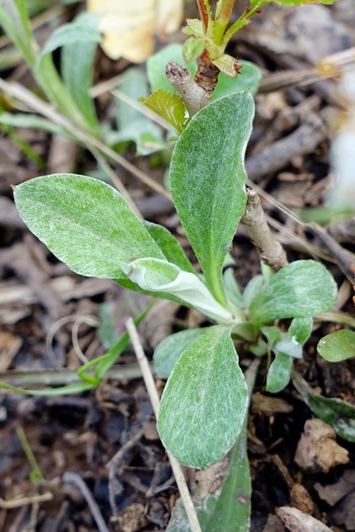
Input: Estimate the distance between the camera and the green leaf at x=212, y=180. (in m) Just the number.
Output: 0.15
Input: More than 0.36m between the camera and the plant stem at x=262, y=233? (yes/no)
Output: No
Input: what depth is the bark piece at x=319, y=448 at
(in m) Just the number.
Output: 0.16
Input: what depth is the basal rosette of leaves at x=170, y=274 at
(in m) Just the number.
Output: 0.16
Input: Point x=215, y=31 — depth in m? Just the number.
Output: 0.13
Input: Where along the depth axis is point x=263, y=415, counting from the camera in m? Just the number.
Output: 0.18
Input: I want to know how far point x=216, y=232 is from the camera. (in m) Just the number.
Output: 0.16
